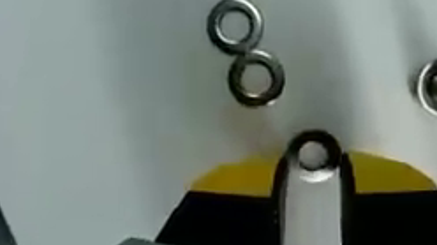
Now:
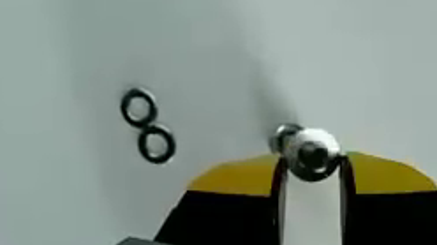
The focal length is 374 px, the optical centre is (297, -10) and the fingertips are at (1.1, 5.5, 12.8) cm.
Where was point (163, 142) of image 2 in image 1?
[266, 76]
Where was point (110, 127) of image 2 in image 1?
[164, 69]
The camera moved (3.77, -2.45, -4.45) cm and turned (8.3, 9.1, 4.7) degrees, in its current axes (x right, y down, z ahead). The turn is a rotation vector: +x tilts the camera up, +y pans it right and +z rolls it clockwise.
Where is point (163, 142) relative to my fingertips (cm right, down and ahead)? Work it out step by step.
Same point in image 1: (266, 76)
Lens distortion: too large to triangulate
Depth ≈ 16.2 cm
Right of the camera ≈ -6.5 cm
Down from the camera ≈ 7.4 cm
From the fingertips = (right, down, depth) - fingertips = (-6.5, 7.4, 16.2) - (1.1, 5.5, 12.8) = (-7.6, 1.9, 3.4) cm
Between the fingers? no
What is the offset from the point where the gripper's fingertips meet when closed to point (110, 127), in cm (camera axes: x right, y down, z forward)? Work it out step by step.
Same point in image 1: (164, 69)
Lens distortion: too large to triangulate
Depth ≈ 15.9 cm
Right of the camera ≈ -9.3 cm
Down from the camera ≈ 6.8 cm
From the fingertips = (right, down, depth) - fingertips = (-9.3, 6.8, 15.9) - (1.1, 5.5, 12.8) = (-10.4, 1.3, 3.1) cm
Between the fingers? no
